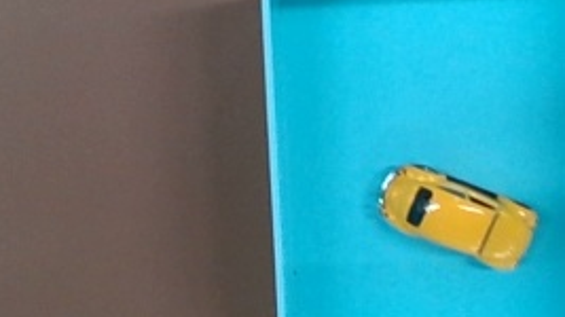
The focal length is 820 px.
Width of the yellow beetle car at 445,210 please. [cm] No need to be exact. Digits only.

4

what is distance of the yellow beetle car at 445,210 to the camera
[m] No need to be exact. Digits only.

0.53

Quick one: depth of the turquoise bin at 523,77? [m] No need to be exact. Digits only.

0.56

